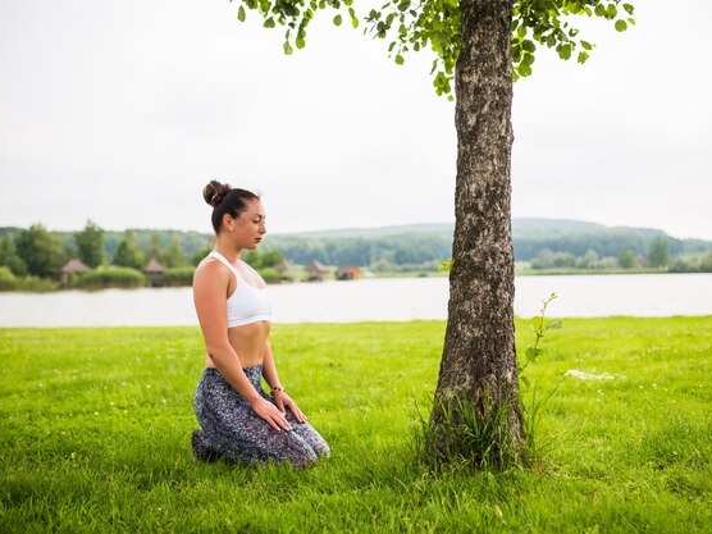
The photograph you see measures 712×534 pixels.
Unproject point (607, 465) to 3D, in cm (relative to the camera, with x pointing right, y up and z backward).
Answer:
(242, -191, -468)

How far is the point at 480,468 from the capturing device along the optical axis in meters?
4.39

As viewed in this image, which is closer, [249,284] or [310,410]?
[249,284]

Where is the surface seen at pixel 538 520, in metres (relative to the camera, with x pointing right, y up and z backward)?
(1.33, -1.84, -3.55)

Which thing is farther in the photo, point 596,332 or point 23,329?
point 23,329

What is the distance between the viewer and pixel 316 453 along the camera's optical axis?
523 centimetres

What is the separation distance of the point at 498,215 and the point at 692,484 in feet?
9.33

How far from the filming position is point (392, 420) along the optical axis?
21.5 feet

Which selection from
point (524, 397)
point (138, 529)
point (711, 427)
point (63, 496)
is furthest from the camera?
point (524, 397)

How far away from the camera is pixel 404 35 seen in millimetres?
6535

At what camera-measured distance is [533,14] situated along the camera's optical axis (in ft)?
19.0

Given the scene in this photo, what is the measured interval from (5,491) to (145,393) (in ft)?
14.3

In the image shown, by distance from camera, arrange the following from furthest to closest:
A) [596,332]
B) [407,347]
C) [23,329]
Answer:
1. [23,329]
2. [596,332]
3. [407,347]

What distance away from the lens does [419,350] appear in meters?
13.0

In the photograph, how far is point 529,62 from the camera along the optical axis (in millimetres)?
6220

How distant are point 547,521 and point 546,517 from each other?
0.14ft

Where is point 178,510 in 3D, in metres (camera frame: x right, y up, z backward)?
(-1.45, -2.00, -4.11)

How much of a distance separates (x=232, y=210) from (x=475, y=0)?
10.1 ft

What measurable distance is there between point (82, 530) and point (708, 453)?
5.61 m

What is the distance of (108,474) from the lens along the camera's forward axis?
4.95 metres

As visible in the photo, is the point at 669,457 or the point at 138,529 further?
the point at 669,457

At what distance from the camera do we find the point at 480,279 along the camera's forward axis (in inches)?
175

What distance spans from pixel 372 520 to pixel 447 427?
112cm
